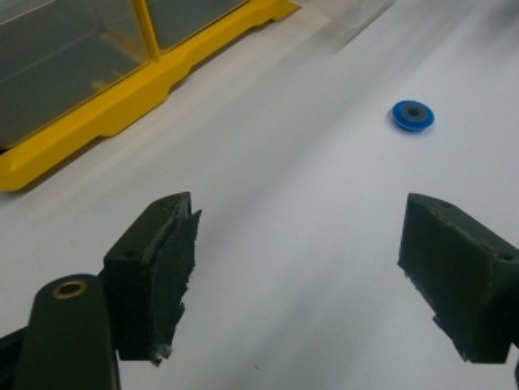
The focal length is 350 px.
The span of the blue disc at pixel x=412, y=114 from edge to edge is 3 cm.
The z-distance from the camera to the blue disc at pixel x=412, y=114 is 25 cm.
